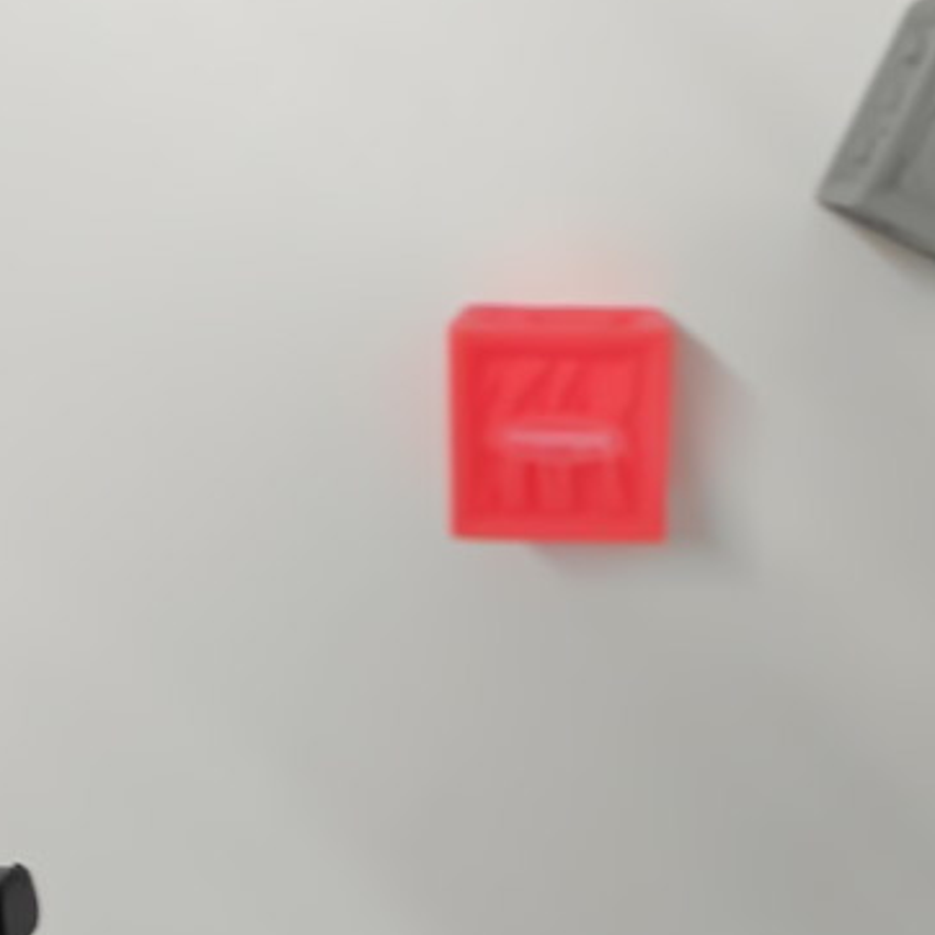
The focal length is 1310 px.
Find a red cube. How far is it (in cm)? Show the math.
Pixel: (556, 391)
Edge pixels: (453, 424), (667, 424)
Apparent span = 667 - 453 = 214 px
Real span ≈ 5.2 cm
Distance = focal length × real span / apparent span = 1310 × 5.2 / 214 = 31.8 cm
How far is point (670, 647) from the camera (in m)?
0.387
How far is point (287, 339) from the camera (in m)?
0.363
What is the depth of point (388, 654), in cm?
38.7
